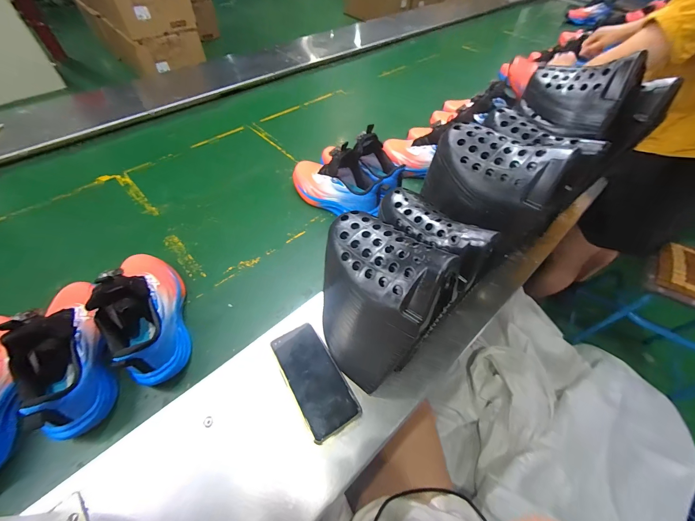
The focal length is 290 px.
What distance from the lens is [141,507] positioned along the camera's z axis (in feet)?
1.16

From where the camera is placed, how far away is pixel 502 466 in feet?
2.40

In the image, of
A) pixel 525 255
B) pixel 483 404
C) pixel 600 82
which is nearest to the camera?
pixel 600 82

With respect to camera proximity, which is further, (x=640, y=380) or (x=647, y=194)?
(x=640, y=380)

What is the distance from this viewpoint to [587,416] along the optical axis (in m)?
0.85

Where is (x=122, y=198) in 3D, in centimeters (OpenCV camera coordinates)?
(-54.5, -15.0, 70.8)

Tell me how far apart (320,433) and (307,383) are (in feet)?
0.21

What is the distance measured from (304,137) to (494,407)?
3.956 feet

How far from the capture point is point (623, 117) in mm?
419

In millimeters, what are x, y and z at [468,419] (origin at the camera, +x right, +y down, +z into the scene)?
(336, 441, 810)

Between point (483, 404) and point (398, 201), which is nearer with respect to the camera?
point (398, 201)

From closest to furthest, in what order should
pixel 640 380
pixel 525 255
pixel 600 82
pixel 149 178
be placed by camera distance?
1. pixel 600 82
2. pixel 525 255
3. pixel 149 178
4. pixel 640 380

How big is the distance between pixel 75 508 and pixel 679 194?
1274mm

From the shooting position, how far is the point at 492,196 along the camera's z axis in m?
0.35

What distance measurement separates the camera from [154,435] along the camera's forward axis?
39.3cm

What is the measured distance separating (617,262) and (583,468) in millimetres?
725

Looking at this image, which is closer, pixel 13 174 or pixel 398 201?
pixel 398 201

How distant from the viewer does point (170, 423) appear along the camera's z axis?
15.80 inches

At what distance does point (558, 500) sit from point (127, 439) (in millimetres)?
918

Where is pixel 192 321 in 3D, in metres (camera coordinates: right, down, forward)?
(-0.269, 0.106, 0.509)

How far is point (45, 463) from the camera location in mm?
399

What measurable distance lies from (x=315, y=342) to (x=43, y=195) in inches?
35.67

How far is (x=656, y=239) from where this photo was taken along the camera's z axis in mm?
795
